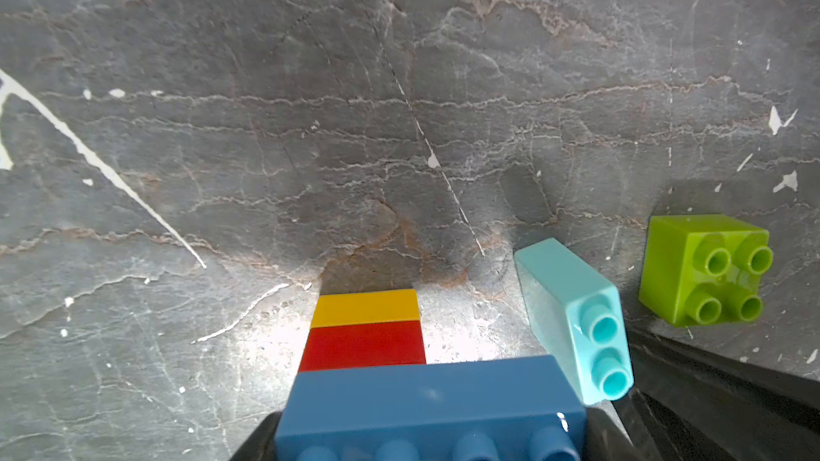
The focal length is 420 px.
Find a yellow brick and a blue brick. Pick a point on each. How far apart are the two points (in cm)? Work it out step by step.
Yellow brick: at (388, 304), depth ≈ 12.8 cm
Blue brick: at (429, 460), depth ≈ 7.9 cm
Offset across the image ≈ 2.1 cm
Depth offset = 12.8 - 7.9 = 4.9 cm
Total distance = √(offset across the image² + depth offset²) = √(2.1² + 4.9²) = 5.3 cm
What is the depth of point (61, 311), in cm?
12.3
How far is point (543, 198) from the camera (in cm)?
14.2
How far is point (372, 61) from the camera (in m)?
0.12
